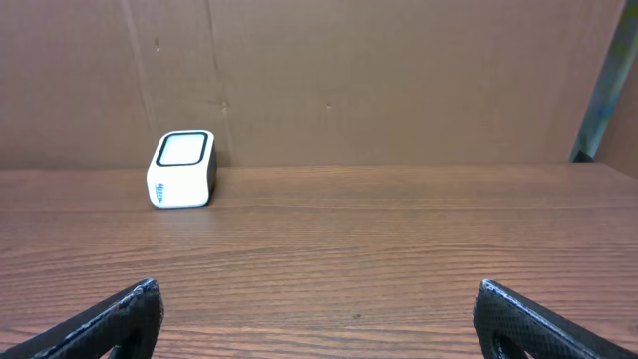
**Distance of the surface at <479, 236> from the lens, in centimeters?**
42.2 centimeters

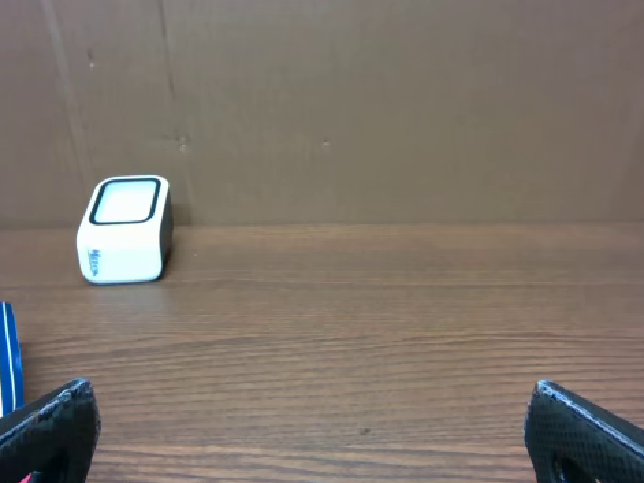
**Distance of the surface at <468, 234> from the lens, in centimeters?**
60.6 centimeters

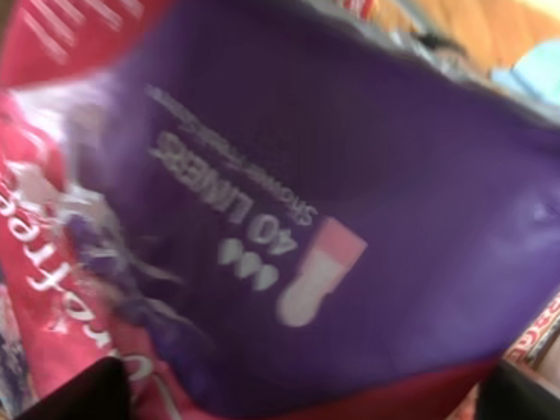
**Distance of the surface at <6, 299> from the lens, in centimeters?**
11.6 centimeters

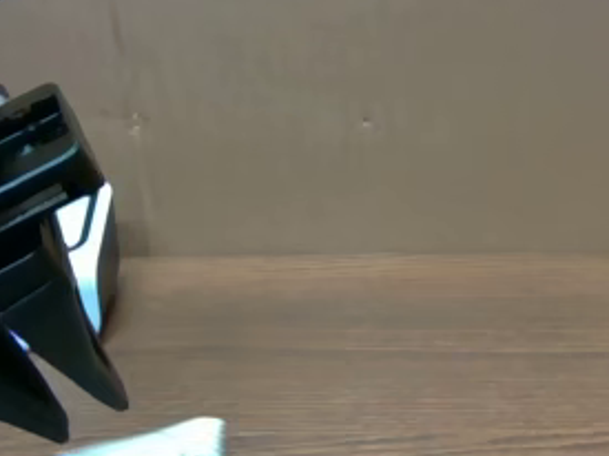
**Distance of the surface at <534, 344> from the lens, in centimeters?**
48.4 centimeters

